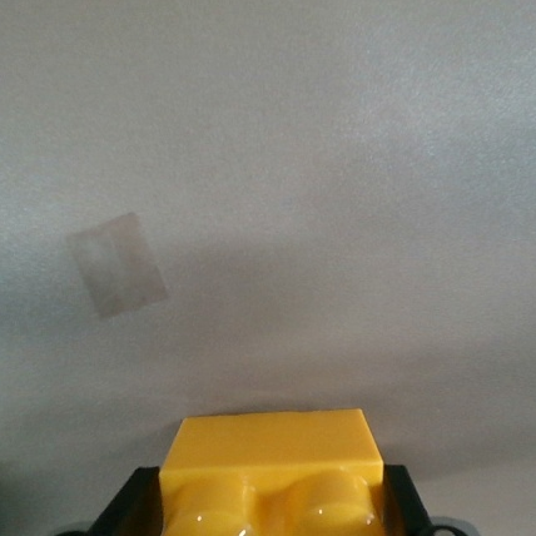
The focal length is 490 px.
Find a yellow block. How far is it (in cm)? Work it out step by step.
Location: (264, 486)
Edge pixels: (164, 507), (381, 499)
Size in the image = √((381 - 164)² + (507 - 499)²) = 217 px
Actual size ≈ 6.1 cm
Depth = focal length × actual size / size in the image = 490 × 6.1 / 217 = 13.8 cm
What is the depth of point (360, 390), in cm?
17.2
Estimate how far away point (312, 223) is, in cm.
16.1
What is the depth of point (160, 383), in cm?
16.7
